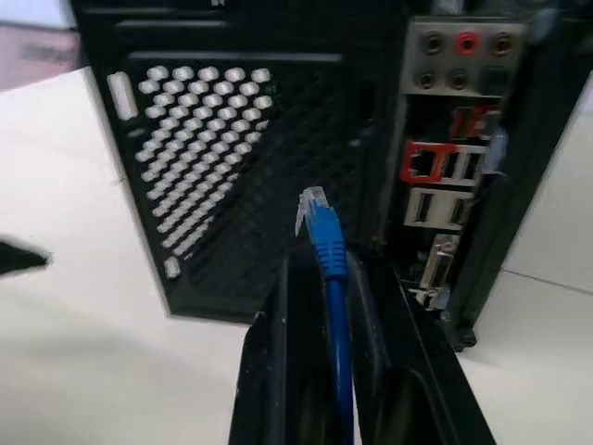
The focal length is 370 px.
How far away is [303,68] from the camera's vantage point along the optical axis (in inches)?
5.54

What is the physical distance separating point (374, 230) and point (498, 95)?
0.08 metres

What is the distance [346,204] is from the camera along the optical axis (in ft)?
0.57

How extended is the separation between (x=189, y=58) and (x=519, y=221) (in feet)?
0.52

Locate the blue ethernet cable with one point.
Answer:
(332, 305)

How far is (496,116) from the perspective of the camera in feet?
0.47

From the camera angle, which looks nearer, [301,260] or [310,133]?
[301,260]

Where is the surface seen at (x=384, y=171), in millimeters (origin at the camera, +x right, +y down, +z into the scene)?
(40, -23, 162)

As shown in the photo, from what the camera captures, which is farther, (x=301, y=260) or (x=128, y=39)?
(x=128, y=39)

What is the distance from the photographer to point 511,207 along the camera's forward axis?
16.2cm

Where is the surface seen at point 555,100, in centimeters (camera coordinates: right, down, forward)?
(9.7, -4.6, 13.5)

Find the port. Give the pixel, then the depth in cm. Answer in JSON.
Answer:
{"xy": [422, 163], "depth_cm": 15.7}

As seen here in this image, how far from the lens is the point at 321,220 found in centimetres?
9.7

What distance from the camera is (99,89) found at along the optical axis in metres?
0.16

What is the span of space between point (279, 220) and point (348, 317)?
0.375 ft

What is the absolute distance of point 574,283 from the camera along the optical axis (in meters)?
0.26

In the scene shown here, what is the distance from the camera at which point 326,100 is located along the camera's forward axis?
0.482 feet

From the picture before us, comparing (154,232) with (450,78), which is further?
(154,232)

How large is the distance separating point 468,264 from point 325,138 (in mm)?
97
